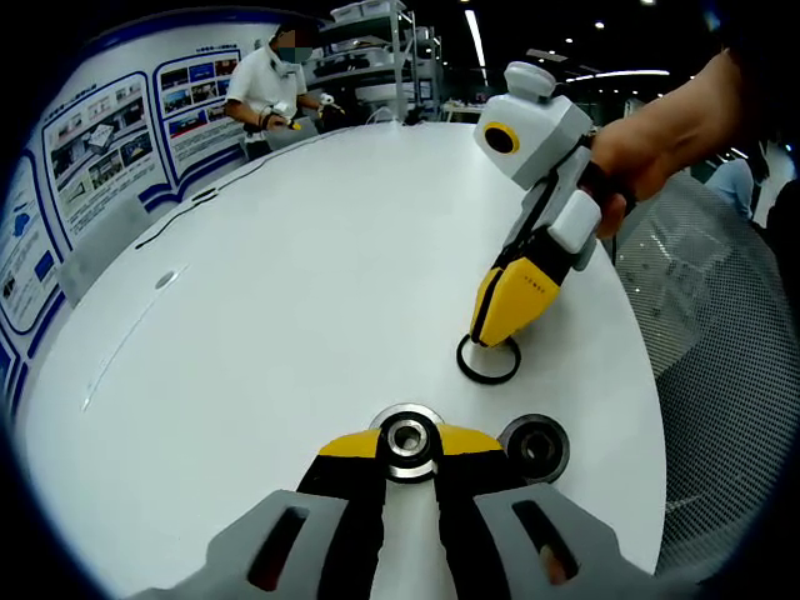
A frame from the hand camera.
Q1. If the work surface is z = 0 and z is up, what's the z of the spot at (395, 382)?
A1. 0mm

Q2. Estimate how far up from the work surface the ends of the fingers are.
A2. 28mm

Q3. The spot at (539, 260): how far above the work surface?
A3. 74mm

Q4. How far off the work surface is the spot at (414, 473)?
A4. 18mm

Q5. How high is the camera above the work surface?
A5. 151mm

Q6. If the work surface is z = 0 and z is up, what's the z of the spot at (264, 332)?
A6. 0mm

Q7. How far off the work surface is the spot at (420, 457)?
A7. 18mm

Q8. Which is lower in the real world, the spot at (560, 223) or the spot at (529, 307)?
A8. the spot at (529, 307)

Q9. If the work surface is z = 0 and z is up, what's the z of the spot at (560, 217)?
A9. 96mm

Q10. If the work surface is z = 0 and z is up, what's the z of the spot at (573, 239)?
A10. 88mm

